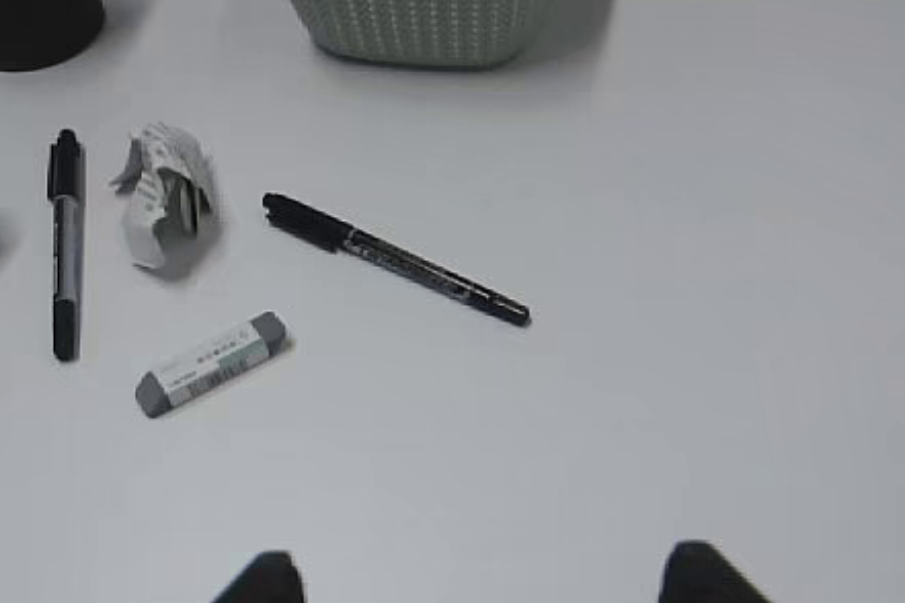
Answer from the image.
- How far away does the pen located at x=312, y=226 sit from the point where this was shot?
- 45.5 cm.
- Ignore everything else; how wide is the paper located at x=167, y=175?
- 4.0 cm.
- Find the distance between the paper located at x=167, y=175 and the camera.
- 43.2 cm.
